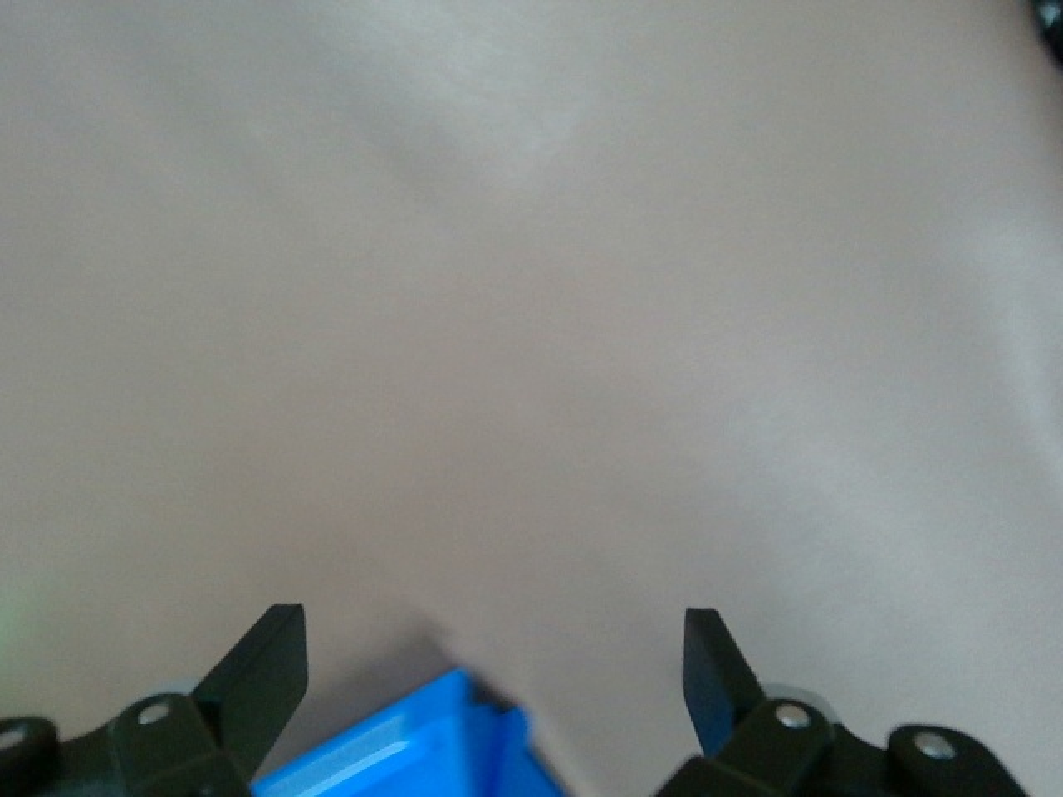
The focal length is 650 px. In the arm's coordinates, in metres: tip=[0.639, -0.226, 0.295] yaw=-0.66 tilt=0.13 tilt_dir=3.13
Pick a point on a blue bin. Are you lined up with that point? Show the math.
Blue bin: pixel (411, 734)
Spot straight below the gripper: (567, 420)
Offset right in the picture ~ -0.109 m
Offset up in the picture ~ -0.212 m
Picture right, in the arm's axes = (cos(yaw), sin(yaw)) = (cos(-0.66), sin(-0.66)) = (0.790, -0.613)
Picture up, in the arm's axes = (-sin(yaw), cos(yaw)) = (0.613, 0.790)
Move = offset right * picture right + offset up * picture up = -0.109 * (0.790, -0.613) + (-0.212) * (0.613, 0.790) = (-0.216, -0.101) m
New position = tip + move = (0.639, -0.226) + (-0.216, -0.101) = (0.423, -0.327) m
Length of the move = sqrt((-0.216)**2 + (-0.101)**2) = 0.238 m
Lined up (within 0.02 m)? 0.238 >= 0.02, so no
